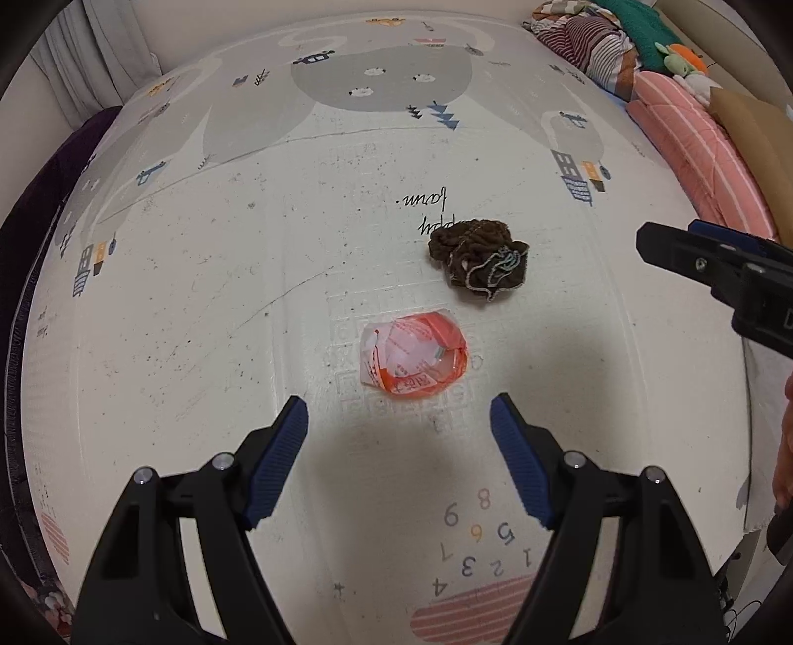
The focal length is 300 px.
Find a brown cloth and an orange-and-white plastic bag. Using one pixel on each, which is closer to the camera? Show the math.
Brown cloth: pixel (480, 256), depth ≈ 26.2 cm
Orange-and-white plastic bag: pixel (414, 354), depth ≈ 23.3 cm
Compare the depths: 23.3 < 26.2
Closer to the camera: orange-and-white plastic bag
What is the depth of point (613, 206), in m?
0.355
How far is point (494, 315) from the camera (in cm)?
30.0
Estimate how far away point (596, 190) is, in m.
0.361
